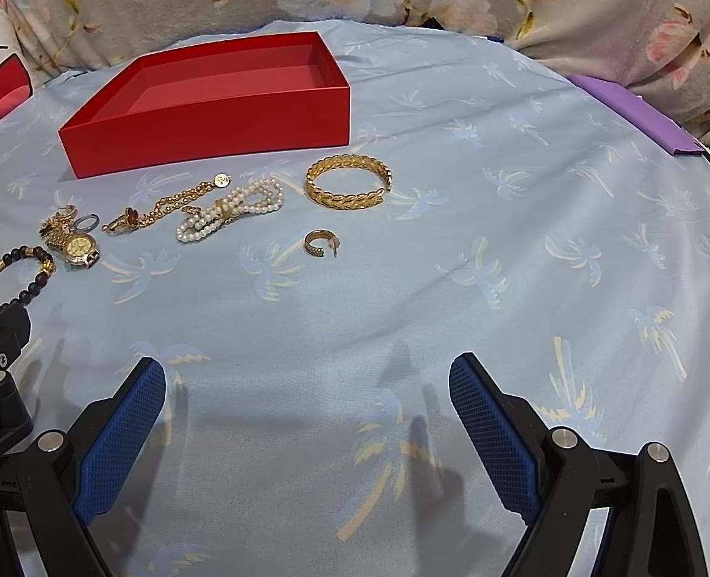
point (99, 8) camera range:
0.395 meters.
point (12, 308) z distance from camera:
0.105 meters.
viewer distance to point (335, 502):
0.118 meters.
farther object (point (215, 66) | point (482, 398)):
Point (215, 66).
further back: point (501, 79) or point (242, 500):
Point (501, 79).
